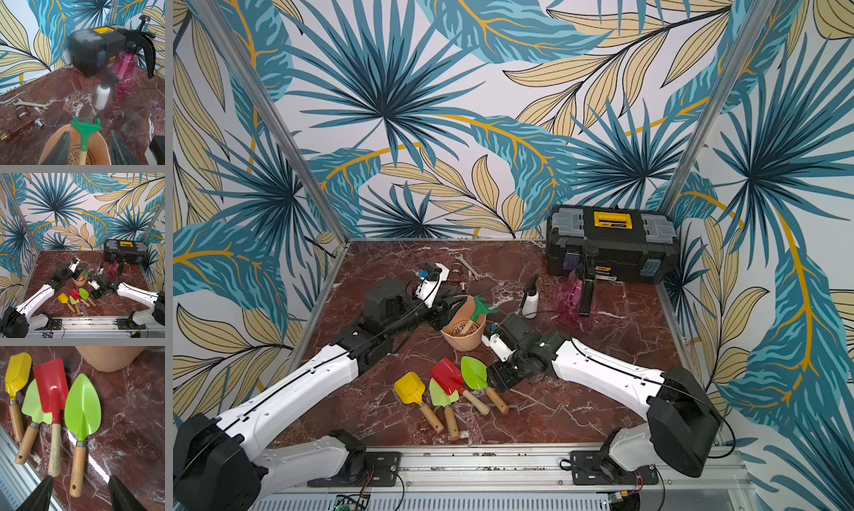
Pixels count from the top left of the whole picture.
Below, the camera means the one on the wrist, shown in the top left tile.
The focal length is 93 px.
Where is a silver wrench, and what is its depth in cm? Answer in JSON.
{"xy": [31, 103], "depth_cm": 38.2}
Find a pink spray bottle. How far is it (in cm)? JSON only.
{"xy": [126, 68], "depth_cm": 38.2}
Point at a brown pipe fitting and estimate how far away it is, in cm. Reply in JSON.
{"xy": [20, 124], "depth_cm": 30.8}
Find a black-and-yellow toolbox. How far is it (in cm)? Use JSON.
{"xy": [86, 50], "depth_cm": 42.0}
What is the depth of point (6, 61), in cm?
38.9
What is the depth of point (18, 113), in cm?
32.1
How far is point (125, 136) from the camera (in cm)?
33.1
